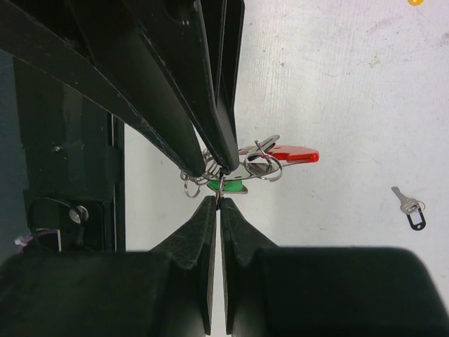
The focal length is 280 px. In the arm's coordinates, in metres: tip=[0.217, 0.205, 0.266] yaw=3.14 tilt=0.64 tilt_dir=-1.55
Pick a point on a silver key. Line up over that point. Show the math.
Silver key: pixel (409, 203)
Going straight down, the gripper lands at: (222, 140)
Offset right in the image ≈ 0.288 m
Offset up in the image ≈ -0.096 m
Image right, in the arm's axes = (cos(yaw), sin(yaw)) = (cos(3.14), sin(3.14)) = (-1.000, 0.002)
Image up, in the arm's axes = (-sin(yaw), cos(yaw)) = (-0.002, -1.000)
Move = offset right * image right + offset up * image up = 0.288 * (-1.000, 0.002) + (-0.096) * (-0.002, -1.000) = (-0.288, 0.097) m
Target = tip + move = (0.217, 0.205) + (-0.288, 0.097) = (-0.071, 0.302) m
Length of the move = sqrt((-0.288)^2 + 0.097^2) = 0.304 m
Lined up already (within 0.02 m)? 0.304 >= 0.02, so no
